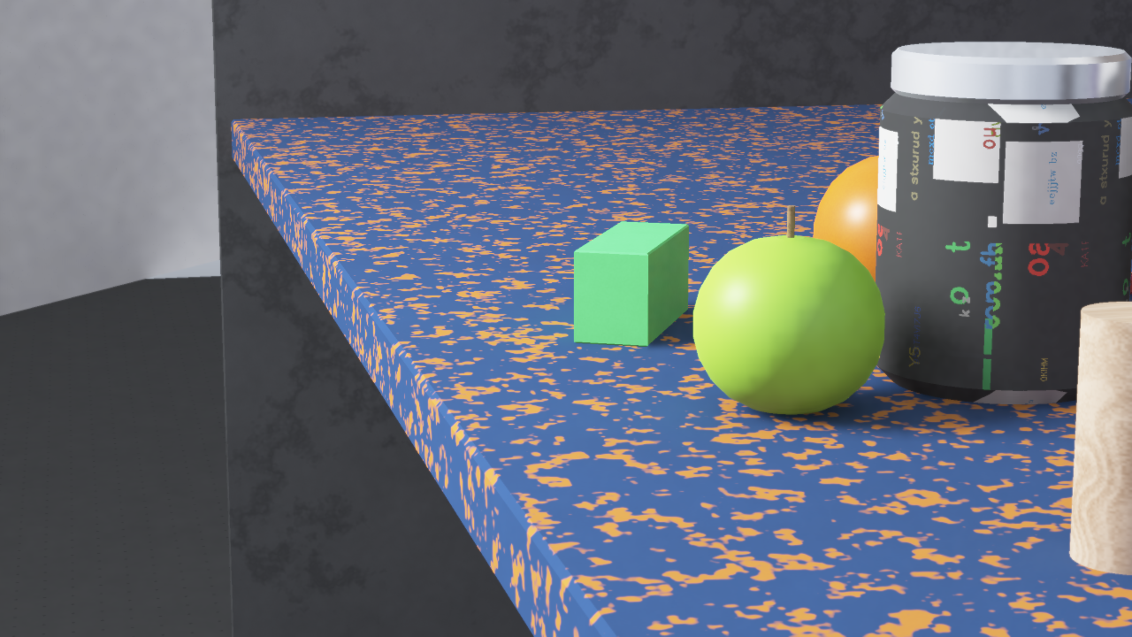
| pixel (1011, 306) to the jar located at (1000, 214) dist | 30mm |
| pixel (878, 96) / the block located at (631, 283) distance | 938mm |
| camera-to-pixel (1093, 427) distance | 532mm |
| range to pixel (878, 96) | 1690mm |
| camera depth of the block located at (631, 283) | 793mm |
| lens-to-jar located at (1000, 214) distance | 691mm |
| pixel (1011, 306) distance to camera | 696mm |
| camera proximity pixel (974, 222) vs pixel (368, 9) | pixel (974, 222) |
